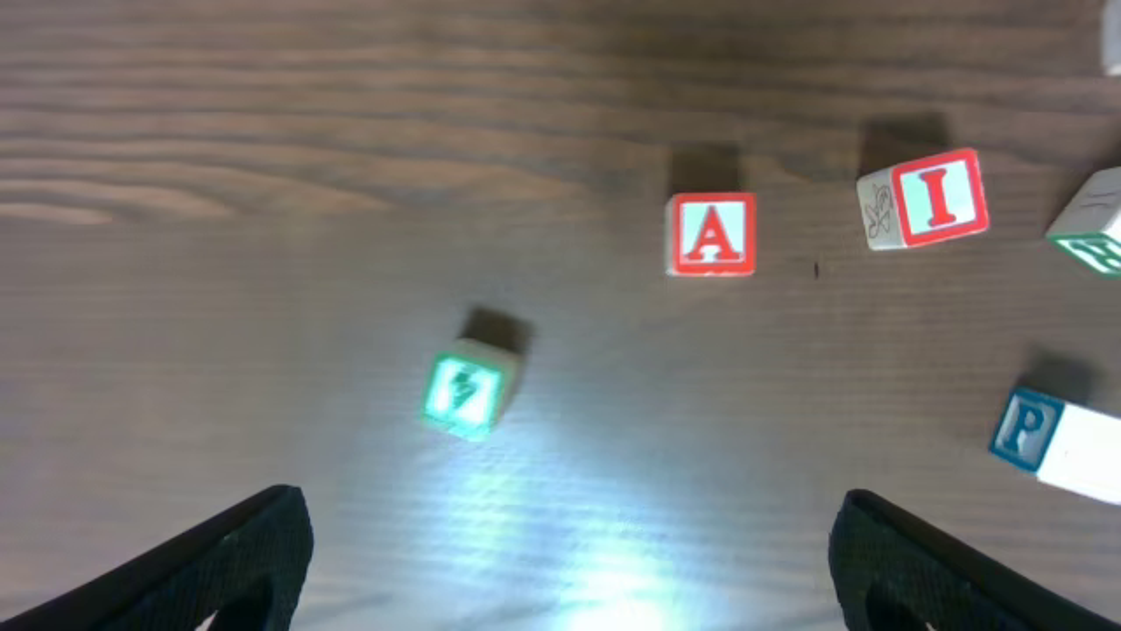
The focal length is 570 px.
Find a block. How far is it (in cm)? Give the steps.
Location: (923, 207)
Opposite edges: (914, 161), (932, 243)
Apparent size = sqrt((932 - 914)^2 + (243 - 161)^2) = 84 px
Physical size: about 3.0 cm
Distance = focal length * physical size / apparent size = 570 * 3.0 / 84 = 20.4 cm
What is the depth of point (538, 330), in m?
0.249
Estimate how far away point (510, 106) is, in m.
0.241
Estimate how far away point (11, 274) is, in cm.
27.0
